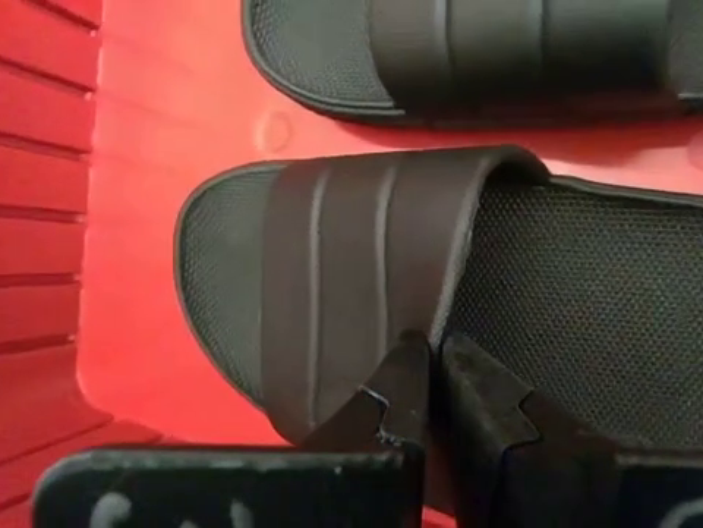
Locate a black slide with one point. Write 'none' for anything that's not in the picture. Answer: column 503, row 294
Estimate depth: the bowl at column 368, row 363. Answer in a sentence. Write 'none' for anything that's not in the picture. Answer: none
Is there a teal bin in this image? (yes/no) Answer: no
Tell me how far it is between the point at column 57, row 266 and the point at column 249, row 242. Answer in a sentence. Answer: I'd say 14.0 centimetres.
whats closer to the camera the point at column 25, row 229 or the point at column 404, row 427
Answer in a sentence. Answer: The point at column 404, row 427 sits closer.
